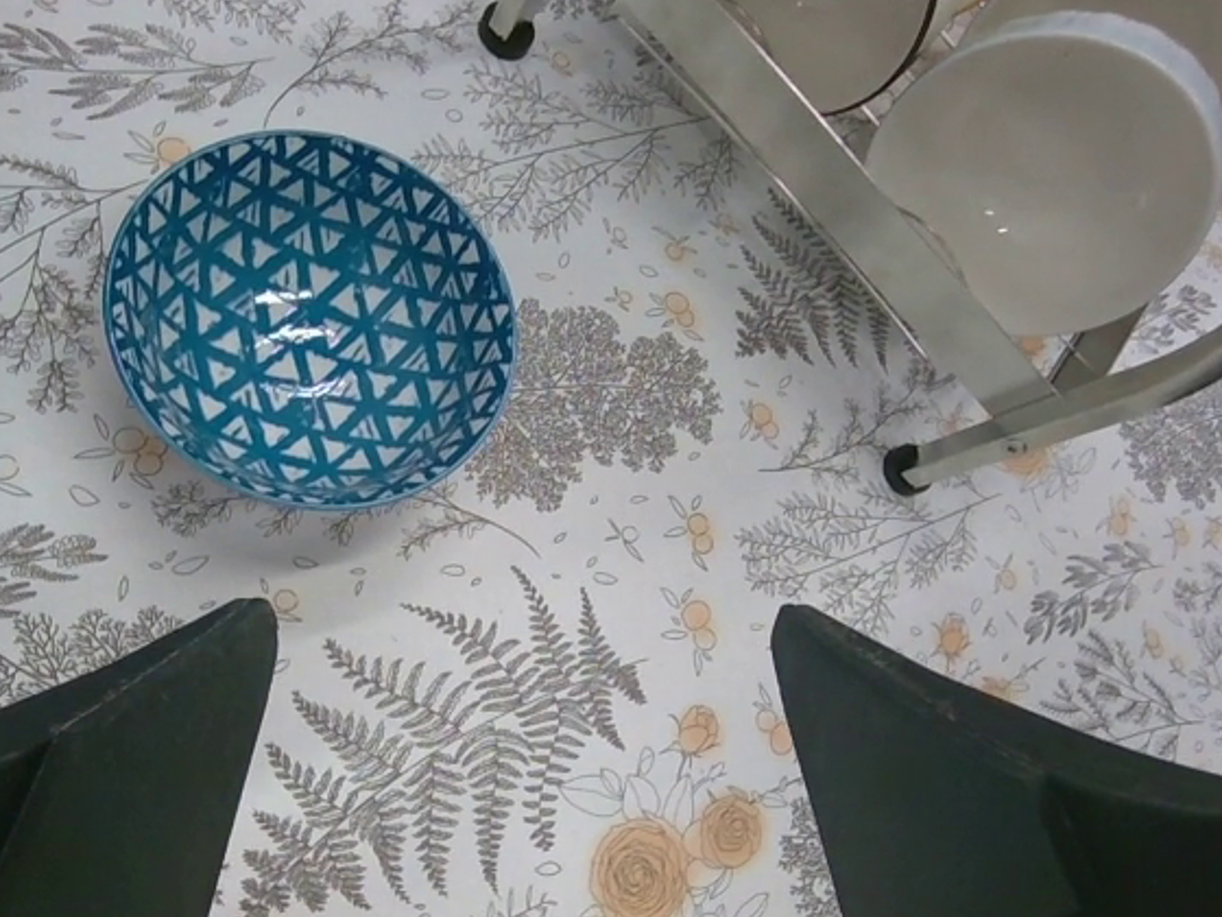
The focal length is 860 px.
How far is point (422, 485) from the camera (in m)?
0.24
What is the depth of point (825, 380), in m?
0.39
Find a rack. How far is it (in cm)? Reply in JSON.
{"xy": [690, 29], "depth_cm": 32.0}
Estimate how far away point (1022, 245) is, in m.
0.33
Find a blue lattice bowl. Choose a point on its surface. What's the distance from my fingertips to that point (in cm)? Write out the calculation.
Where the fingertips would meet: pixel (522, 622), depth ≈ 14.9 cm
Blue lattice bowl: pixel (313, 304), depth ≈ 29.4 cm
Ahead = object depth - fingertip depth = 29.4 - 14.9 = 14.5 cm
Right of the fingertips ≈ -7.3 cm
Down from the fingertips ≈ -9.2 cm
Distance = √(ahead² + right² + down²) = √(14.5² + (-7.3)² + (-9.2)²) = 18.7 cm
